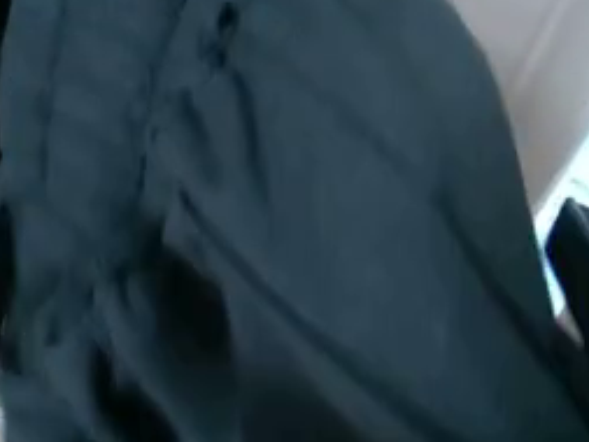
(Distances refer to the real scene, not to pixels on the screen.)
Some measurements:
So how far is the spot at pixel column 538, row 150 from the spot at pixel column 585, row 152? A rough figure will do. 2 inches
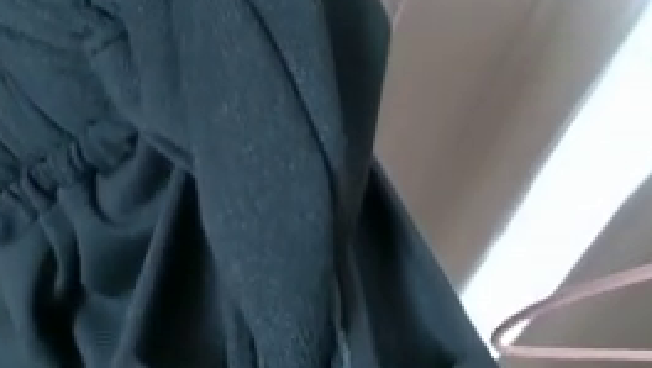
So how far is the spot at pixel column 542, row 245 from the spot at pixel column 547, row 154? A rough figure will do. 4 inches
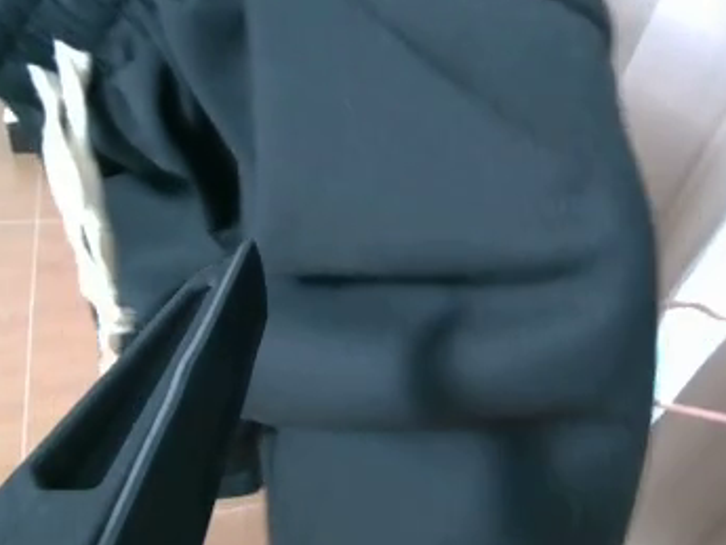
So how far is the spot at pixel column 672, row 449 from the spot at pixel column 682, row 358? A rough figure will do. 5 inches
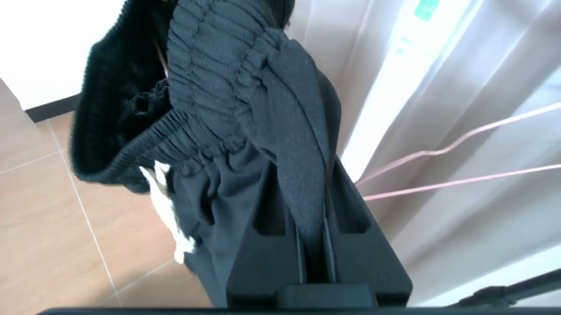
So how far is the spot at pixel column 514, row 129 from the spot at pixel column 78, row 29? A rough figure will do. 64 inches
